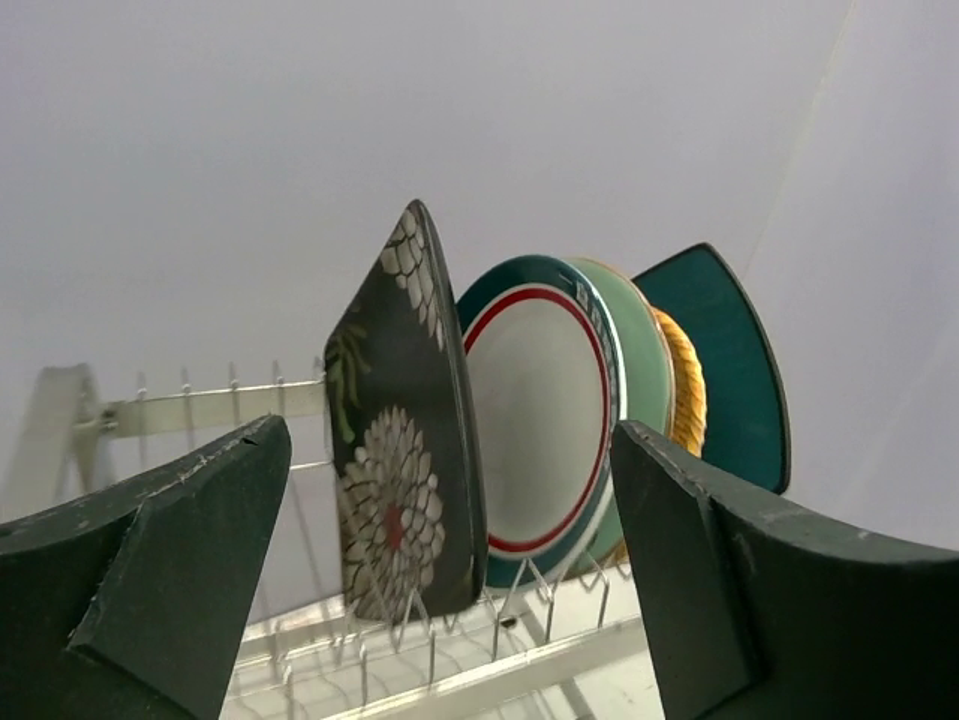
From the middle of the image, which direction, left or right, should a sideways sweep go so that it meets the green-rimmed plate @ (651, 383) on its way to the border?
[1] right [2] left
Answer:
1
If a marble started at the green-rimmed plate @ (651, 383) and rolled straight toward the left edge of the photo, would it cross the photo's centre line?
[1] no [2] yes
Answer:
2
